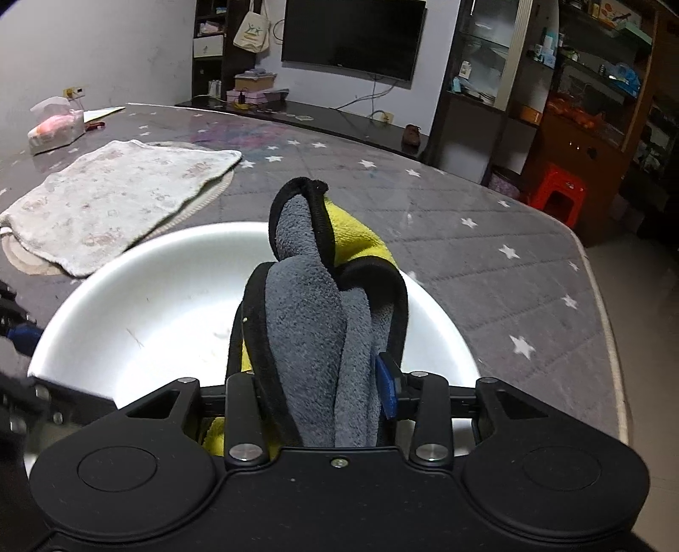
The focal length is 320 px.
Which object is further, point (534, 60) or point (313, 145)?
point (534, 60)

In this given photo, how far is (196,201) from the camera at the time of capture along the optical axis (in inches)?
11.63

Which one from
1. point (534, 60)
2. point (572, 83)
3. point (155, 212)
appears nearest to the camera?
point (155, 212)

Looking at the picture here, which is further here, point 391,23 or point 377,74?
point 377,74

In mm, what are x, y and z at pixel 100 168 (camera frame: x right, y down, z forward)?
(-348, -166, 345)

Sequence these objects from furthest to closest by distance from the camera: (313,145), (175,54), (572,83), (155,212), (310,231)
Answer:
(175,54) > (572,83) > (313,145) > (155,212) > (310,231)

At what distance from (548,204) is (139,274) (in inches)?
79.67

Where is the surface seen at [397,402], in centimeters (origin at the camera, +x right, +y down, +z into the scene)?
(1.8, 3.7, 9.2)

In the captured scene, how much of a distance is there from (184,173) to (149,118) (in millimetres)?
368

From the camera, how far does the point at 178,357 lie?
0.530ft

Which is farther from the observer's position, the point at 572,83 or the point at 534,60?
the point at 572,83

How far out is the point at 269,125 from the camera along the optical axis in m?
0.515

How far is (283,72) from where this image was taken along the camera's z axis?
208.2 cm

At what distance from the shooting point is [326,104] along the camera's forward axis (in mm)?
2141

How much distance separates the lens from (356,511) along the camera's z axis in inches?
1.62

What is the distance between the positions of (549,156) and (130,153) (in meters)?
2.170

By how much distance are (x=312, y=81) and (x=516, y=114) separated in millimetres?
1472

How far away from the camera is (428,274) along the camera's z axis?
10.14 inches

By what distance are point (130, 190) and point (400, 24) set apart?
6.854ft

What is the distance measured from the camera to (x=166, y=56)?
65.92 inches

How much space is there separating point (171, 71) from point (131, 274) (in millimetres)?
2583

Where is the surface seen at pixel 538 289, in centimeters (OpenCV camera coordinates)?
(19.7, 0.7, 26.9)

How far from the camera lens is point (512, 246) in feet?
1.050
